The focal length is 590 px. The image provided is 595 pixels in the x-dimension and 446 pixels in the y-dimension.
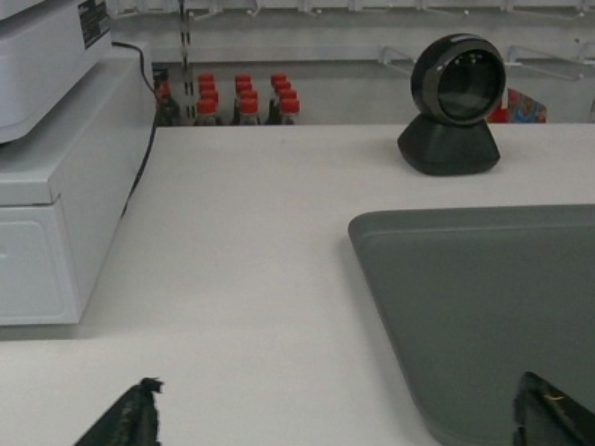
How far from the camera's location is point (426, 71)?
1.953 feet

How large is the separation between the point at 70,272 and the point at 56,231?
0.029 m

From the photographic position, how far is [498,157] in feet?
2.076

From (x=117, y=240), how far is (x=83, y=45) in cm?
15.4

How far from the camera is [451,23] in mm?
1210

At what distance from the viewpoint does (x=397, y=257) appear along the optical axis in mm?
458

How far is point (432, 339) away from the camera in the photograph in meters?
0.368

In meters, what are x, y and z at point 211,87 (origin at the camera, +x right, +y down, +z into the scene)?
(-0.161, -0.250, 1.101)

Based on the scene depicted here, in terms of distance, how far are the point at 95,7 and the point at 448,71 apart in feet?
1.110

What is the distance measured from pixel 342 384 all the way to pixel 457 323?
0.098 meters

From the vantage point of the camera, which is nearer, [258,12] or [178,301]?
[178,301]

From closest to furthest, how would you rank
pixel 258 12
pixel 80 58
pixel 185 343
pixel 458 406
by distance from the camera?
1. pixel 458 406
2. pixel 185 343
3. pixel 80 58
4. pixel 258 12

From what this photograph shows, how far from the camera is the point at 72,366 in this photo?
0.341 metres

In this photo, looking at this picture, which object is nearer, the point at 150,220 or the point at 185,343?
the point at 185,343

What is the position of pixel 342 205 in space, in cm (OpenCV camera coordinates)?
(4.1, -1.6, 55.8)

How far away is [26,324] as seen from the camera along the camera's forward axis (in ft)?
1.229

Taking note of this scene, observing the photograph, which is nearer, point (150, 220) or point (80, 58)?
point (80, 58)

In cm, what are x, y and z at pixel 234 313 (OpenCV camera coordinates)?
(-4.3, 6.2, 39.6)

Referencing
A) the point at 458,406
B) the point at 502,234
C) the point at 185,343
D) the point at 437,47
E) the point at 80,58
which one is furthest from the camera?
the point at 437,47

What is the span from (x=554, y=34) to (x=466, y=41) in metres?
0.771

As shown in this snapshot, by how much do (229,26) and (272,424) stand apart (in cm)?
100.1

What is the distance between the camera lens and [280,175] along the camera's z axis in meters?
0.625

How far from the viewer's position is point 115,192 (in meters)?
0.478
